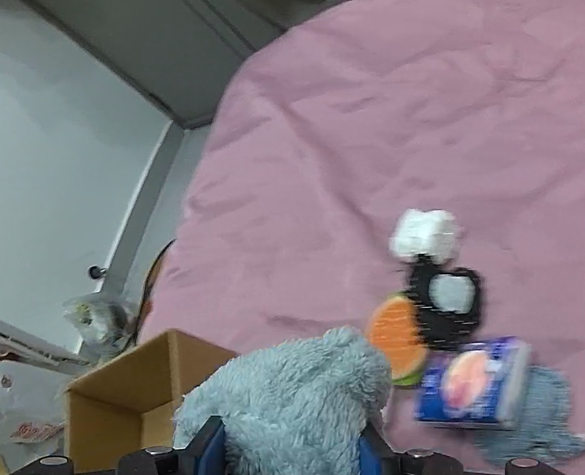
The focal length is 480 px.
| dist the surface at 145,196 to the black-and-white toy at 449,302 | 57.2 inches. |
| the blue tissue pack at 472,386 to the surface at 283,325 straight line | 7.6 inches. |
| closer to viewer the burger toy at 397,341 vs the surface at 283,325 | The burger toy at 397,341. |
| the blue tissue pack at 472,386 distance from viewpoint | 10.0 inches. |
